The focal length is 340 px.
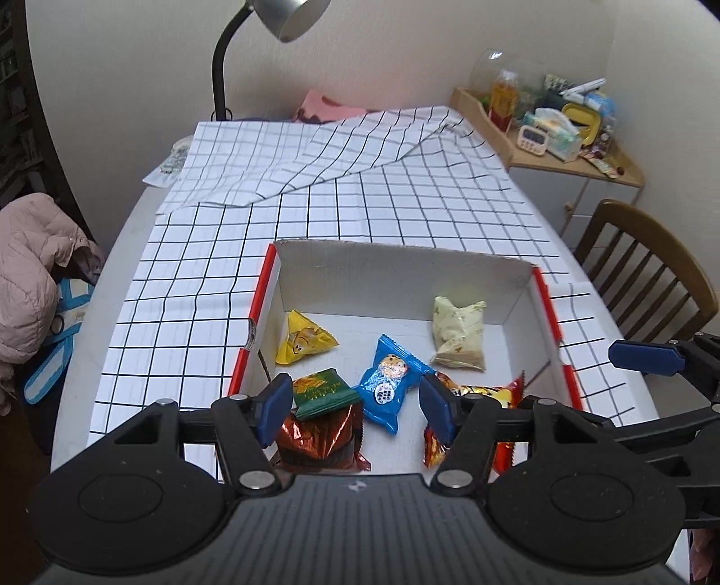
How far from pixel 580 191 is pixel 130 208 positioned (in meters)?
1.403

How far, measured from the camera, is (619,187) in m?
0.756

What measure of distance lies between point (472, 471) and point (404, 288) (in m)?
0.308

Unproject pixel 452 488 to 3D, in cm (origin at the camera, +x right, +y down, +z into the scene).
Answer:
(1.9, 3.7, 5.7)

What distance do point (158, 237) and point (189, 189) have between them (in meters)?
0.144

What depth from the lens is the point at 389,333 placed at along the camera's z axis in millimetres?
390

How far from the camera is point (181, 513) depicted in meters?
0.046

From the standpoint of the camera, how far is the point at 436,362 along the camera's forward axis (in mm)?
366

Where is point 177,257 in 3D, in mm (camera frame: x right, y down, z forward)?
(-270, -64, 455)

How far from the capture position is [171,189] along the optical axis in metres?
0.571

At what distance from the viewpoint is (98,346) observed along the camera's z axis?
346 millimetres

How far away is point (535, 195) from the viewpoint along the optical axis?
0.750m

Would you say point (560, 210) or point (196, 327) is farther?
point (560, 210)

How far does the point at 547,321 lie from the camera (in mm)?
290

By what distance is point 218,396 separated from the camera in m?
0.327

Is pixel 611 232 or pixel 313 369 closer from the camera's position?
pixel 313 369

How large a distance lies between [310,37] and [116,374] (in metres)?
0.861

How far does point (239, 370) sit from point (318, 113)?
0.762 metres

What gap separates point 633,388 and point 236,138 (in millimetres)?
867

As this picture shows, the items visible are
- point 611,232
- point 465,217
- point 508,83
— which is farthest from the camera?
point 611,232

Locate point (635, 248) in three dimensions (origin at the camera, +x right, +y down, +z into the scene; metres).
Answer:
(0.757, -0.140, 0.676)

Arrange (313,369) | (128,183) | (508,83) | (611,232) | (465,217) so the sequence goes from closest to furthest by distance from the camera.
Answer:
(313,369)
(465,217)
(508,83)
(611,232)
(128,183)

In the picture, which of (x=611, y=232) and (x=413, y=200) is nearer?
(x=413, y=200)
